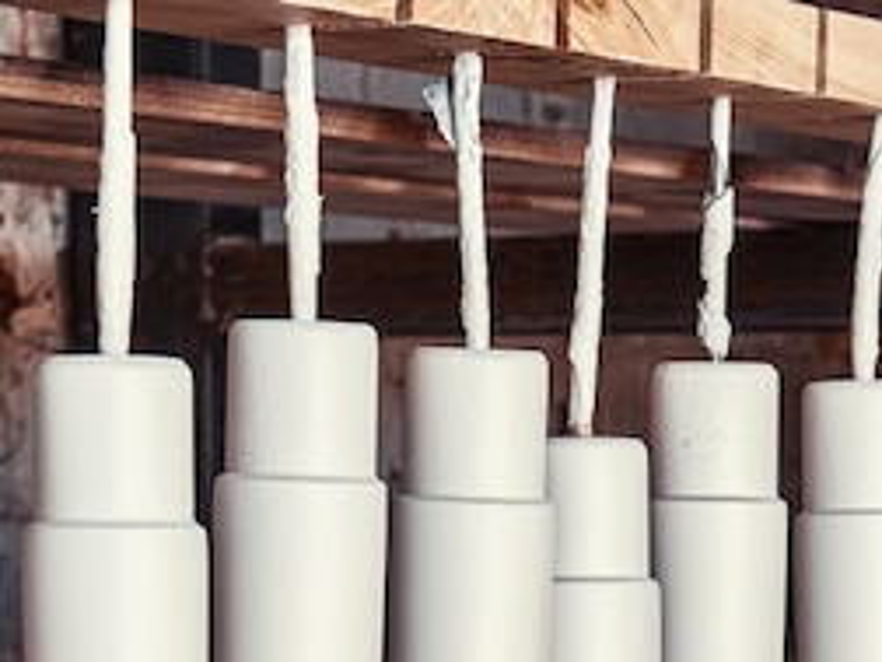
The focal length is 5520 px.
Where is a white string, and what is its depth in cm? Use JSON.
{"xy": [589, 264], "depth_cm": 223.4}
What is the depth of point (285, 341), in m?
2.11
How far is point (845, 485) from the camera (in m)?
2.40
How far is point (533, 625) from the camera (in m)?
2.19
